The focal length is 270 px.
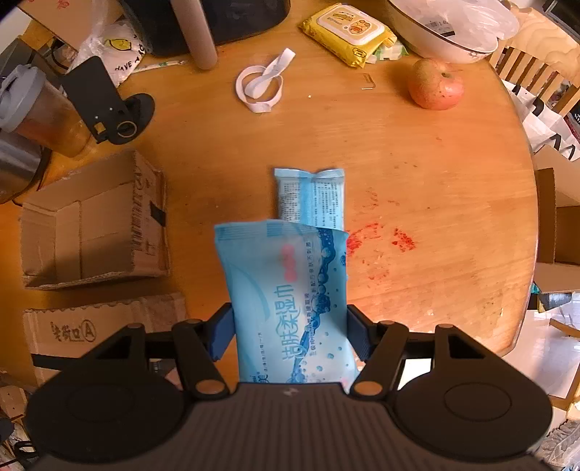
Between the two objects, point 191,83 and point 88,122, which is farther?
point 191,83

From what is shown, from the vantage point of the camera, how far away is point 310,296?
0.131 meters

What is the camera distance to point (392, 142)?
11.72 inches

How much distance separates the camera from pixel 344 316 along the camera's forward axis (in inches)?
5.10

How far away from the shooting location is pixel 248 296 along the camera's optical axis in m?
0.131

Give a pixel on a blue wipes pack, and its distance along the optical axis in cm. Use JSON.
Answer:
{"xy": [290, 290], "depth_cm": 13.2}

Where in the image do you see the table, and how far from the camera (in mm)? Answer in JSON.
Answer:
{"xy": [435, 181], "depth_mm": 290}

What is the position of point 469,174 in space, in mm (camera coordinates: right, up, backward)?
(239, 93, -289)

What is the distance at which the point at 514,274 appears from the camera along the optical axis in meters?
0.272

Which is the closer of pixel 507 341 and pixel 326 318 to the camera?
pixel 326 318

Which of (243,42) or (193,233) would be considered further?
(243,42)

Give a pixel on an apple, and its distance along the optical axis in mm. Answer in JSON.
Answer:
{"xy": [435, 85], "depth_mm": 241}

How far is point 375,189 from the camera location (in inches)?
11.49

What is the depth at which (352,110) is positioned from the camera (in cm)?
30.4

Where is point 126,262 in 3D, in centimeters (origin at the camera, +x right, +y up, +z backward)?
(-20.1, -2.3, -28.9)

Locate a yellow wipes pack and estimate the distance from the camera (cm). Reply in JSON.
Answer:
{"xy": [349, 33], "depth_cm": 27.5}

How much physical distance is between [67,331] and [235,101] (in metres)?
0.342

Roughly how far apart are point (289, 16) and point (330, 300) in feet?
1.506

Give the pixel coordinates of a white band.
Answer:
[262, 81]

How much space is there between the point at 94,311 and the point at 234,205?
0.623ft

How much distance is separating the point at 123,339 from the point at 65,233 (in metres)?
0.363

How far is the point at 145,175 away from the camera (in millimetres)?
249
